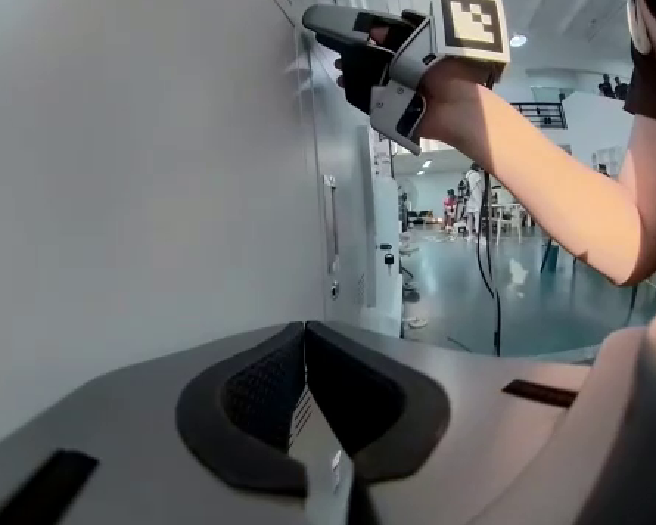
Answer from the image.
Do you think the surface at column 329, row 229 or the surface at column 285, row 235 is closer to the camera? Reply in plain English.
It's the surface at column 285, row 235.

does the surface at column 170, row 186 sit further than 10 centimetres away from the lens
Reply YES or NO.
NO.

What's the depth of the surface at column 282, row 62 in this frame? Reply in plain English.
Around 12.3 centimetres.

Work out which of the surface at column 227, row 18 and the surface at column 168, row 40 is closer to the camera. Reply in plain English.
That would be the surface at column 168, row 40.

What distance separates the surface at column 221, row 171 from the camera? Reply in plain English.
Its depth is about 8.5 centimetres.

Taking depth into account, what's the distance between the surface at column 285, row 235 and the surface at column 168, row 40? Reply in plain English.
I'd say 12.3 centimetres.

